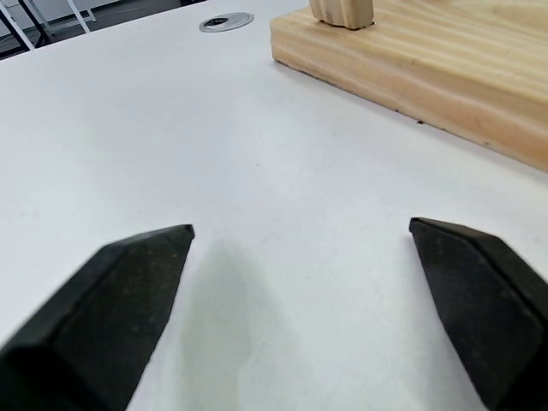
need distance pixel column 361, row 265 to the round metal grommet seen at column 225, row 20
about 12.8 inches

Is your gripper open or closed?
Your gripper is open.

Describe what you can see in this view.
You are looking across a smooth white tabletop, with your two dark gripper fingers at the lower left and lower right. A pale wooden board with an upright wooden piece on it sits at the upper right, and a round grey fitting is set into the table near the top. Beyond the table's edge at the upper left, there is a dark floor with some thin white legs or bars.

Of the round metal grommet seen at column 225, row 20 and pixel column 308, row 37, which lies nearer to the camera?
pixel column 308, row 37

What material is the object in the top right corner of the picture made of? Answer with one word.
Wood

